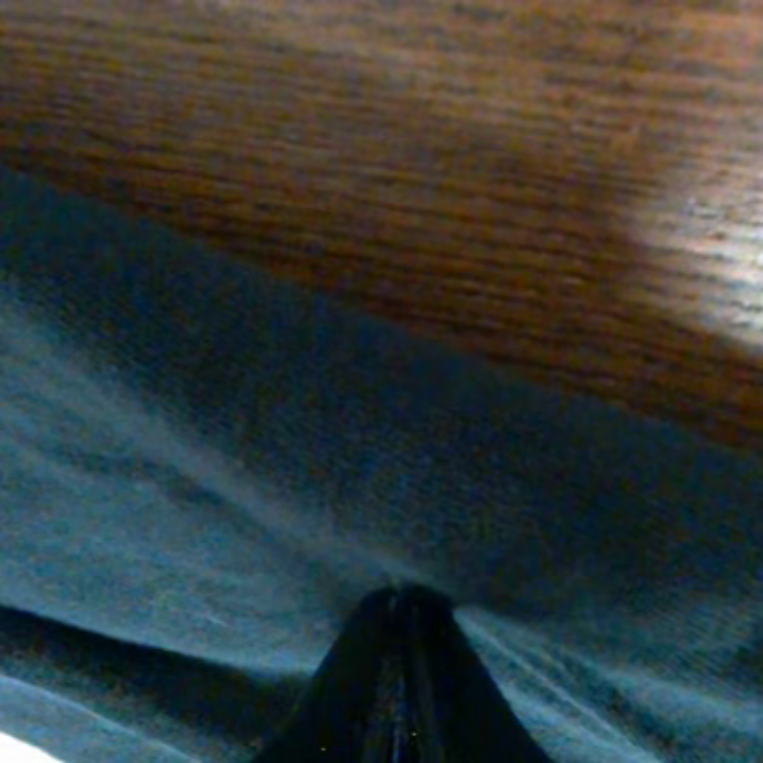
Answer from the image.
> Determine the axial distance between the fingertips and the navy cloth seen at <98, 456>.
7 mm.
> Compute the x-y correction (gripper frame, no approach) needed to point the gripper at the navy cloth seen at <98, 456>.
Left: 40 mm; up: 24 mm.
